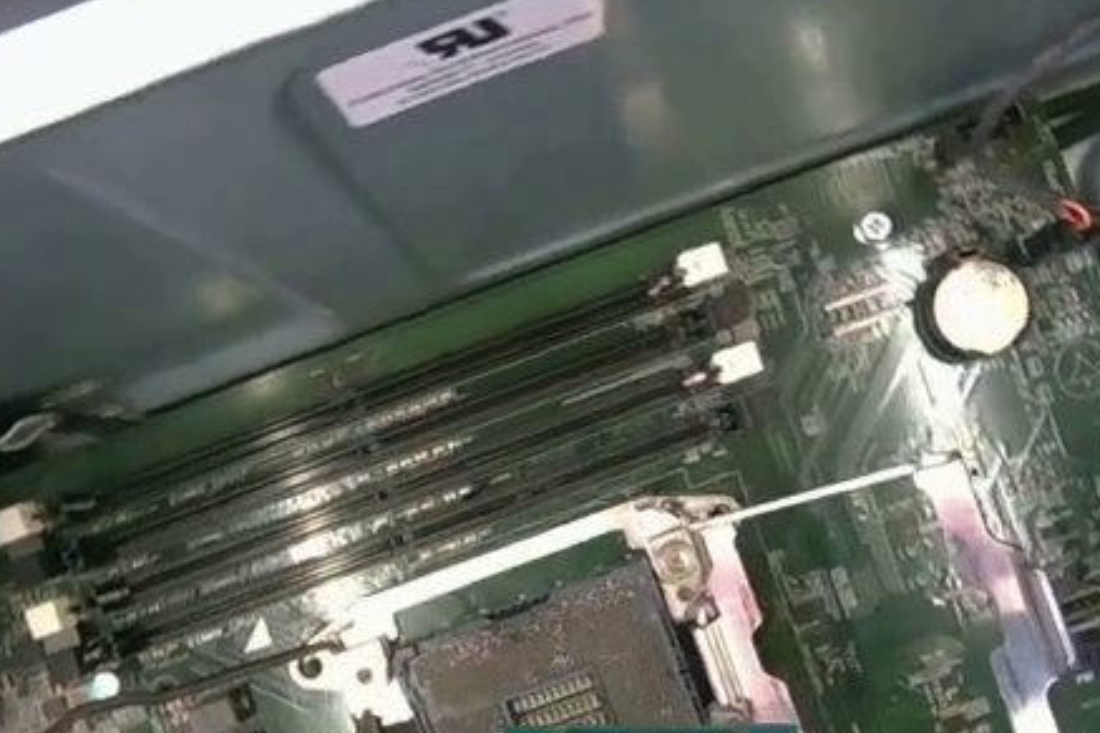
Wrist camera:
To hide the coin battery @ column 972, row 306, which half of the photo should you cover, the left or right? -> right
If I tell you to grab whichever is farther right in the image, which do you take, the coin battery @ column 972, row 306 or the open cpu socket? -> the coin battery
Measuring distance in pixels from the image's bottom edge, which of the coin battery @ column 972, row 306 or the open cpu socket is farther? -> the coin battery
